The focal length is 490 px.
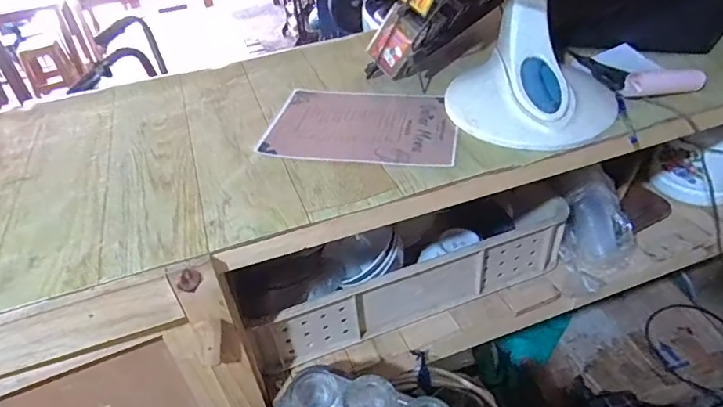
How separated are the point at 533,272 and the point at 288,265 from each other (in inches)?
18.17

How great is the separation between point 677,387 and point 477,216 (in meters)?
0.78

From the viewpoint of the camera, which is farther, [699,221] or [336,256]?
[699,221]

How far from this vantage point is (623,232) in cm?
93.8

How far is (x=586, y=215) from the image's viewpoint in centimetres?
95.3

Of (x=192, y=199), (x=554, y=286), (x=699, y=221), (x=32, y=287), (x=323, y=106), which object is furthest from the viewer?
(x=699, y=221)

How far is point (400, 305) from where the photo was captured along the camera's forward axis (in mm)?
863

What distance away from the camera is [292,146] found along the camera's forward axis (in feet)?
2.44

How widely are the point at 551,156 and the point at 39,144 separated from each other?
823 mm

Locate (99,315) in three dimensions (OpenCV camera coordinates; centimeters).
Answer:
(-30.1, 12.8, 55.8)

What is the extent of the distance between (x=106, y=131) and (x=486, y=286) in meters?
0.73

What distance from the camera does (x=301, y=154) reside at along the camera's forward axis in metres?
0.73

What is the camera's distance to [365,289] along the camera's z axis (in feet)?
2.59

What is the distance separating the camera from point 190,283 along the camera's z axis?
0.58 m

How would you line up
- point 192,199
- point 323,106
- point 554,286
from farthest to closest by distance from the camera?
point 554,286 → point 323,106 → point 192,199

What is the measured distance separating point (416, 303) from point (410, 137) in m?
0.31

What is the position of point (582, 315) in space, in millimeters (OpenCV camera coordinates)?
(648, 330, 1453)

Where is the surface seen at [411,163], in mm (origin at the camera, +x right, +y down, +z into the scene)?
(70, -56, 684)

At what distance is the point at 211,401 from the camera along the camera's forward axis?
29.49 inches

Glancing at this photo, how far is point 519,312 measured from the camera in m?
0.89

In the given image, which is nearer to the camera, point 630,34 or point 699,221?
point 630,34

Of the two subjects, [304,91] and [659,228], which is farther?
[659,228]

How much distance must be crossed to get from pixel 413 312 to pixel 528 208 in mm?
347
